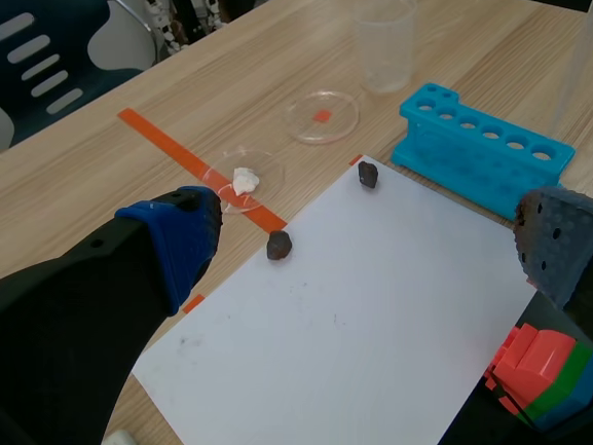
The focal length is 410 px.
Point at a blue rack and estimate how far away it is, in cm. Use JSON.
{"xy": [485, 157], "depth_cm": 34.8}
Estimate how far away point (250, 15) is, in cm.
68.4
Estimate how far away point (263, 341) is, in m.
0.319
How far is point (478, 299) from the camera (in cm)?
32.4
